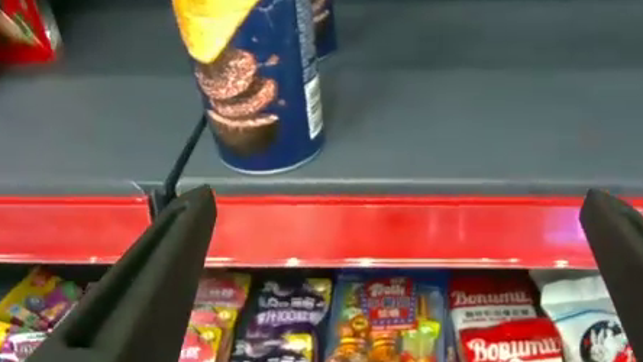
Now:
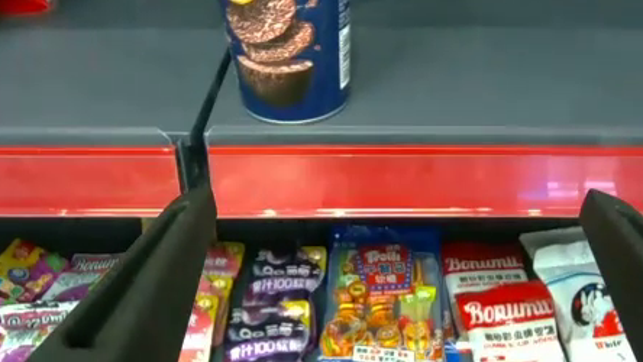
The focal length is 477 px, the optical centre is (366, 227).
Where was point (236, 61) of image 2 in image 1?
[208, 114]
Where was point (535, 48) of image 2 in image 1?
[518, 91]
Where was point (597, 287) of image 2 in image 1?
[608, 325]
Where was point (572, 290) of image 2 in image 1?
[582, 328]
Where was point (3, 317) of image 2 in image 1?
[16, 345]
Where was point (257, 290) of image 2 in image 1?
[261, 322]
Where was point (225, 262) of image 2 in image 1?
[231, 293]
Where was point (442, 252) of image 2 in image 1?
[449, 285]
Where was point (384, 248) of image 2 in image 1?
[388, 281]
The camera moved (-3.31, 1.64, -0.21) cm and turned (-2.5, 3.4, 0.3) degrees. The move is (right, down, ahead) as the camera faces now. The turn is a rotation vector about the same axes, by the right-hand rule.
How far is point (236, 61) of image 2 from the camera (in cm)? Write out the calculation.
Same point in image 1: (208, 114)
Lens distortion: small
Without the rotation = (208, 114) rotated by (2.5, -3.4, -0.3) degrees = (173, 90)
Disparity in x = 173 - 236 = -63 px
Pixels from centre = 173 - 366 = -193 px
Depth = (focal length × move right - pixels from centre × move ahead) / disparity = (477 × (-3.31) - (-193) × (-0.21)) / (-63) = (-1578.87 - 40.53) / (-63) = -1619.4 / (-63) = 25.7 cm
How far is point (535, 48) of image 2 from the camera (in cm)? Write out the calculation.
Same point in image 1: (518, 91)
Lens distortion: small
Without the rotation = (518, 91) rotated by (2.5, -3.4, -0.3) degrees = (488, 70)
Disparity in x = 488 - 535 = -47 px
Pixels from centre = 488 - 366 = 122 px
Depth = (focal length × move right - pixels from centre × move ahead) / disparity = (477 × (-3.31) - 122 × (-0.21)) / (-47) = (-1578.87 - (-25.62)) / (-47) = -1553.25 / (-47) = 33.0 cm
